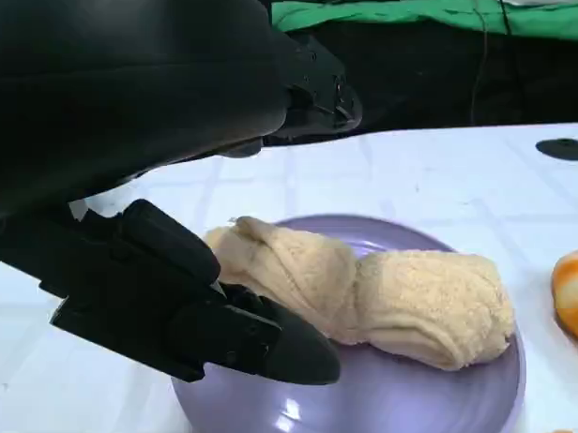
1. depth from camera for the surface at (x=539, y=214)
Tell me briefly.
Maybe 32.6 cm.
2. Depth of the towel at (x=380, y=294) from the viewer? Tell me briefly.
19.1 cm from the camera.
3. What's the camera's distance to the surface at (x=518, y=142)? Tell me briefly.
About 44.7 cm from the camera.
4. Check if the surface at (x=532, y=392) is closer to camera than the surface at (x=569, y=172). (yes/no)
Yes
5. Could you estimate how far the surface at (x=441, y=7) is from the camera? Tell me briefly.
69.3 cm, roughly.
